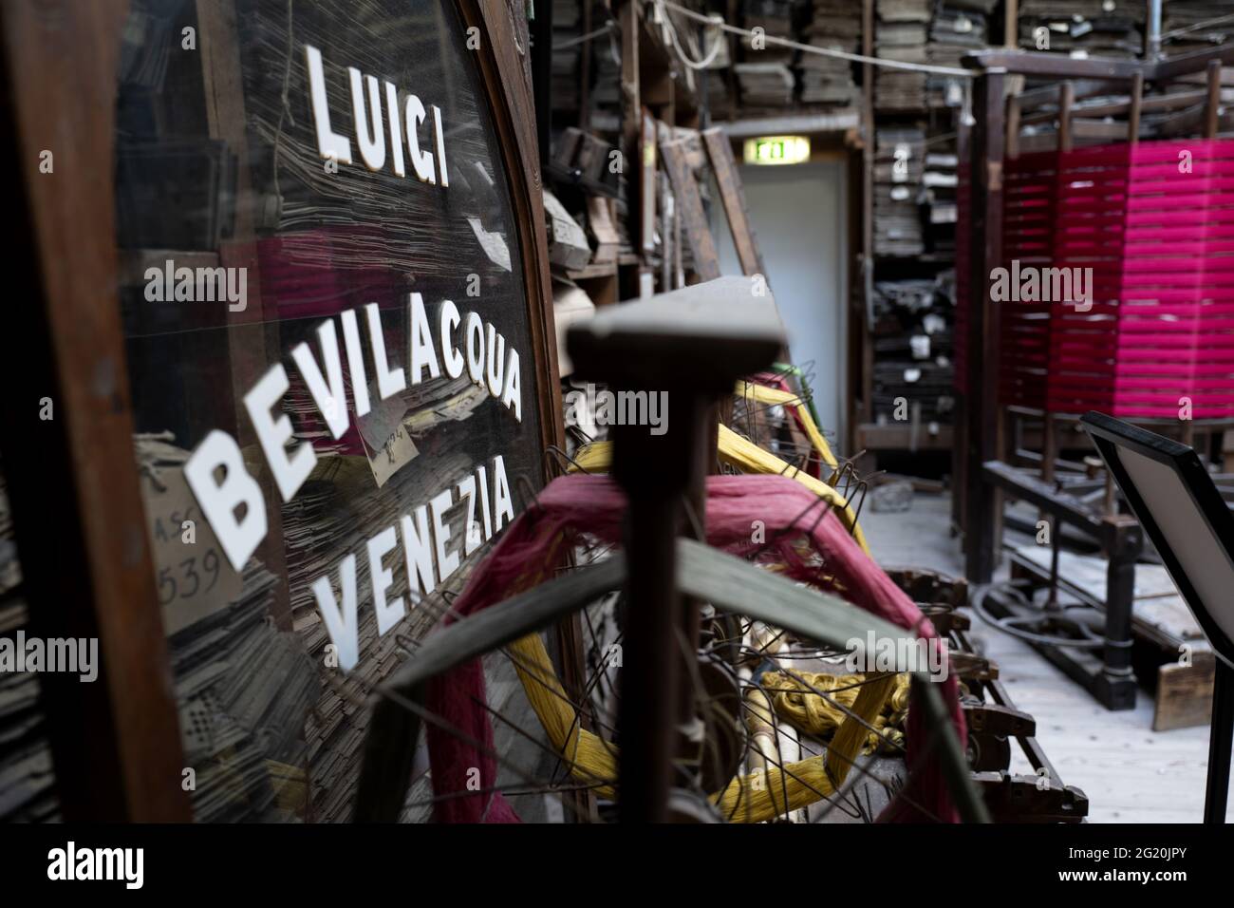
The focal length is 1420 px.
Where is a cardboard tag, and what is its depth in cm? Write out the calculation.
Position in the image: (183, 558)
Edge pixels: (159, 467), (204, 616)
Size in the image = √((204 − 159)² + (616 − 467)²) = 156 px
Physical size ≈ 15.2 cm
Distance = focal length × physical size ÷ size in the image = 1420 × 15.2 ÷ 156 = 138.4 cm
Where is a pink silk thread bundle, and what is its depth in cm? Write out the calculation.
Position in the image: (723, 533)
Edge pixels: (431, 685), (897, 588)
Size in the image = √((897 − 431)² + (685 − 588)²) = 476 px
Physical size ≈ 50.3 cm
Distance = focal length × physical size ÷ size in the image = 1420 × 50.3 ÷ 476 = 150.1 cm
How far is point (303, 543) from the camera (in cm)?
166.5
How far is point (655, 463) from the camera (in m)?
1.09
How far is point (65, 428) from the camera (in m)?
1.14
